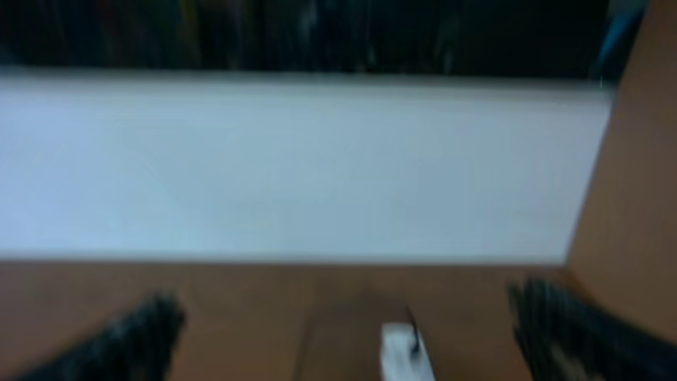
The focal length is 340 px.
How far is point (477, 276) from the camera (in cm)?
71.6
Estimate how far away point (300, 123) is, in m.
0.617
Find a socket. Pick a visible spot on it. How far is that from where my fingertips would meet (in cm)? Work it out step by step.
Where the fingertips would meet: pixel (334, 315), depth ≈ 9.5 cm
Socket: pixel (400, 355), depth ≈ 49.2 cm
Forward = object depth − fingertip depth = 49.2 − 9.5 = 39.7 cm
Right of the fingertips ≈ 9.4 cm
Down from the fingertips ≈ 20.5 cm
Total distance = √(forward² + right² + down²) = √(39.7² + 9.4² + 20.5²) = 45.7 cm
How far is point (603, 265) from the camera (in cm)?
66.0
